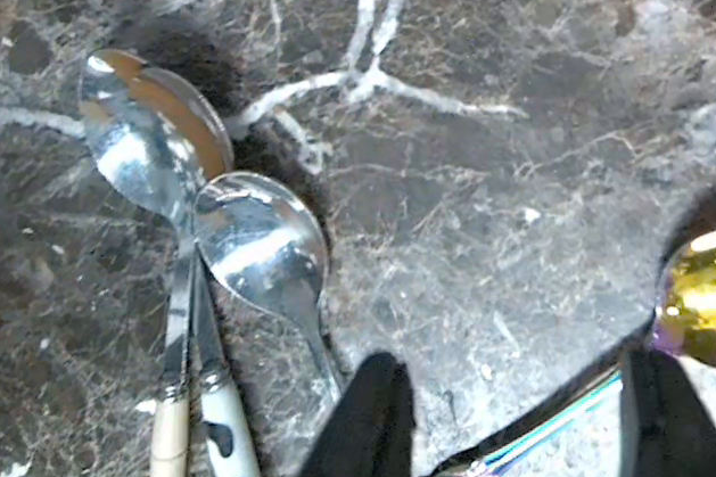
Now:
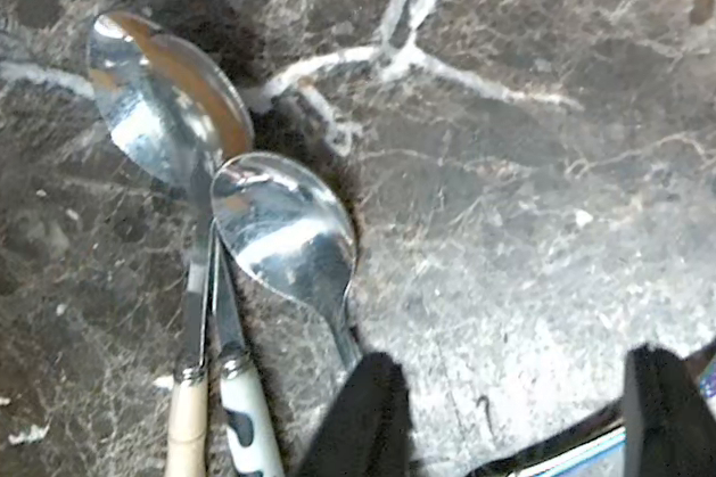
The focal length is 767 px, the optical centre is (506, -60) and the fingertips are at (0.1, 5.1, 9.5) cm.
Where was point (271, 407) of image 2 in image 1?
[249, 420]
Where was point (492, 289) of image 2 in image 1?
[452, 288]
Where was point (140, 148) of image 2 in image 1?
[126, 178]
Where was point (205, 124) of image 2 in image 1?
[187, 147]
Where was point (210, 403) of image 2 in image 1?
[191, 421]
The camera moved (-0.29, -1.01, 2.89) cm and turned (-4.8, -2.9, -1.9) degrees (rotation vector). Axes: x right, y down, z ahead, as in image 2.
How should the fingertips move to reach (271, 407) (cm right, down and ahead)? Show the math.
Same point in image 1: (249, 420)
Lens distortion: small
With the camera's turn undone = (249, 420) rotated by (4.8, 2.9, 1.9) degrees = (288, 321)
Shift in y = 321 - 407 = -86 px
Pixels from centre = 321 - (-60) = 381 px
Depth = (focal length * move down - pixels from centre * move ahead) / shift = (767 * (-1.01) - 381 * 2.89) / (-86) = (-774.67 - 1101.09) / (-86) = -1875.76 / (-86) = 21.8 cm
Right of the camera ≈ -6.7 cm
Down from the camera ≈ 12.3 cm
Offset = (right, down, depth) - fingertips = (-6.7, 12.3, 21.8) - (0.1, 5.1, 9.5) = (-6.8, 7.2, 12.3) cm
Would closing now pinch that exact spot? no
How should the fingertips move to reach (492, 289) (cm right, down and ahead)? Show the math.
Same point in image 1: (452, 288)
Lens distortion: small
With the camera's turn undone = (452, 288) rotated by (4.8, 2.9, 1.9) degrees = (482, 211)
Shift in y = 211 - 289 = -78 px
Pixels from centre = 211 - (-60) = 271 px
Depth = (focal length * move down - pixels from centre * move ahead) / shift = (767 * (-1.01) - 271 * 2.89) / (-78) = (-774.67 - 783.19) / (-78) = -1557.86 / (-78) = 20.0 cm
Right of the camera ≈ -0.4 cm
Down from the camera ≈ 8.5 cm
Offset = (right, down, depth) - fingertips = (-0.4, 8.5, 20.0) - (0.1, 5.1, 9.5) = (-0.5, 3.4, 10.5) cm
Would closing now pinch that exact spot? no
